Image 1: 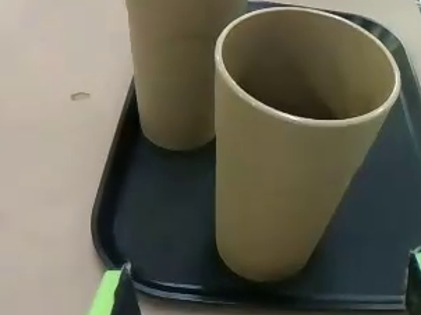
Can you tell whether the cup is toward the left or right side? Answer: Right
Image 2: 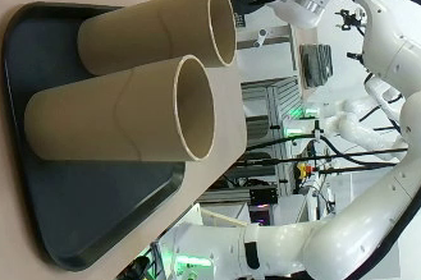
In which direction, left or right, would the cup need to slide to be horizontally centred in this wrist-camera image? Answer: Right
